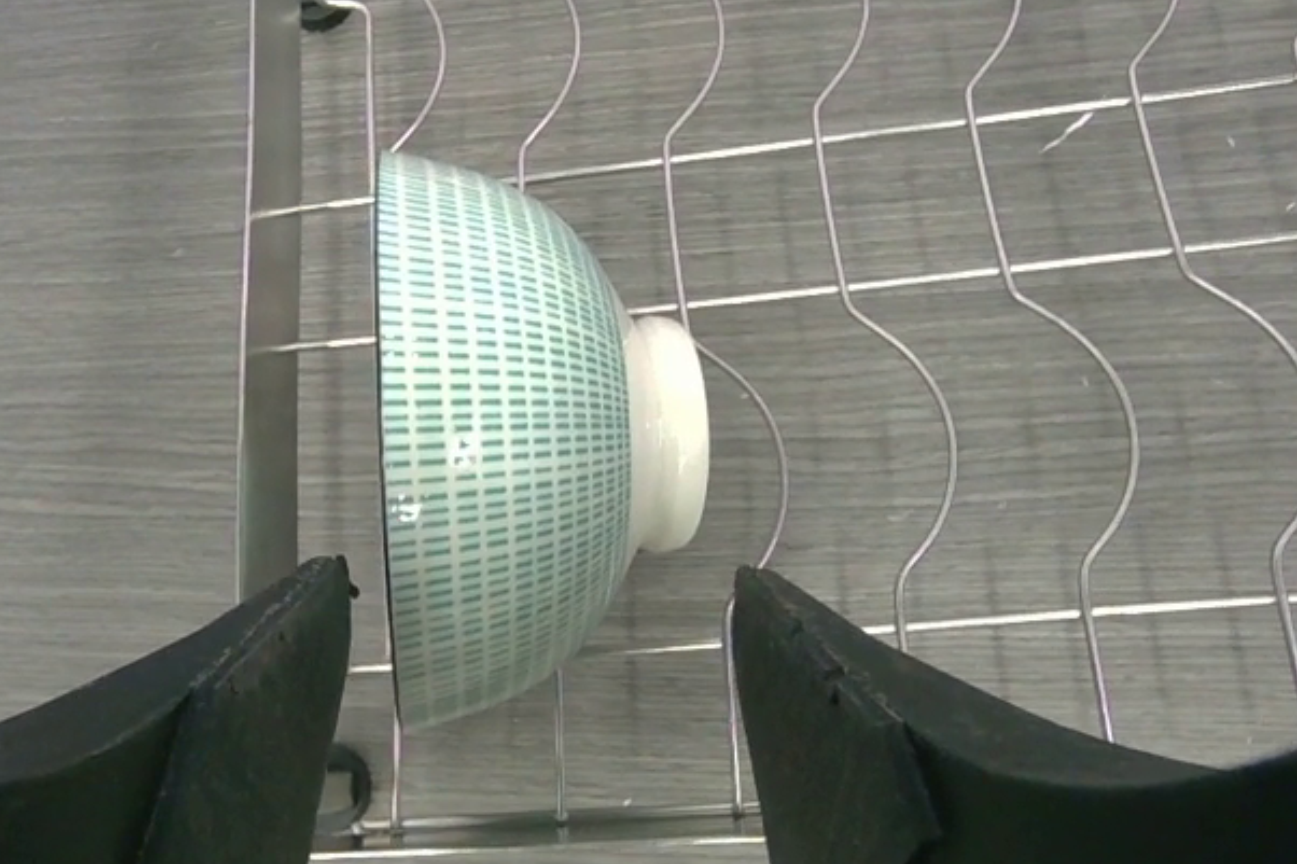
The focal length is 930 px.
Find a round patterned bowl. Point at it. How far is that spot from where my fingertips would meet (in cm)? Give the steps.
Where the fingertips would meet: pixel (535, 574), depth ~ 14.9 cm
Round patterned bowl: pixel (541, 391), depth ~ 14.3 cm
Forward = object depth - fingertip depth = 14.3 - 14.9 = -0.6 cm
Right of the fingertips ~ 0.1 cm
Down from the fingertips ~ -2.9 cm
Total distance = sqrt(forward**2 + right**2 + down**2) = sqrt((-0.6)**2 + 0.1**2 + (-2.9)**2) = 3.0 cm
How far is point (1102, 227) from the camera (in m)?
0.27
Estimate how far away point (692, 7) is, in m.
0.30
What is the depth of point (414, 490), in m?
0.13
